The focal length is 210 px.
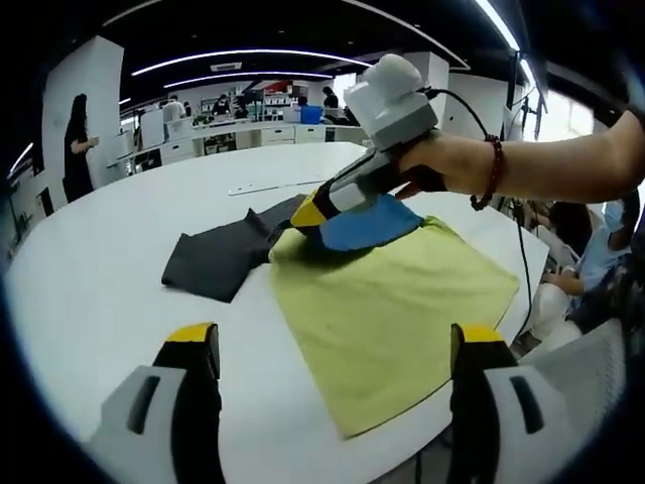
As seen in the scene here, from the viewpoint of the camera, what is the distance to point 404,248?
334mm

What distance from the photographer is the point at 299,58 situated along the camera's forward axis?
4.32 metres

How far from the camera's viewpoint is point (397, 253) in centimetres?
32.3

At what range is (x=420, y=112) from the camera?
13.6 cm

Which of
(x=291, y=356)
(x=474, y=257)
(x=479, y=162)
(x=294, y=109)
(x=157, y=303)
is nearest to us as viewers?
(x=479, y=162)

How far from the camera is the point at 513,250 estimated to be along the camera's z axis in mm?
363

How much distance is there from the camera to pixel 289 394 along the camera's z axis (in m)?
0.15

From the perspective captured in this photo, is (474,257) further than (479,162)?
Yes

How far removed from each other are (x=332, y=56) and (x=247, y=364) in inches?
236.27

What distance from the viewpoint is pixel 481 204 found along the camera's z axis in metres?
0.16

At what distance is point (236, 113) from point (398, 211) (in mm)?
5413

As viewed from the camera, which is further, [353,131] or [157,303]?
[353,131]

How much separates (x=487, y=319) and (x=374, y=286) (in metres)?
0.17

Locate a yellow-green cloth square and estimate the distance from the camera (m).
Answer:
[393, 314], 0.229 m

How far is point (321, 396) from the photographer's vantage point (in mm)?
152

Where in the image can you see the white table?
(91, 272)

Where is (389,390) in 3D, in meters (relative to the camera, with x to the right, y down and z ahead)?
(0.053, 0.140, 0.155)

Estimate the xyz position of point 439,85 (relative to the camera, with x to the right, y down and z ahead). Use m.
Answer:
(2.223, -3.175, 3.137)

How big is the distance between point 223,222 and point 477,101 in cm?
507.5
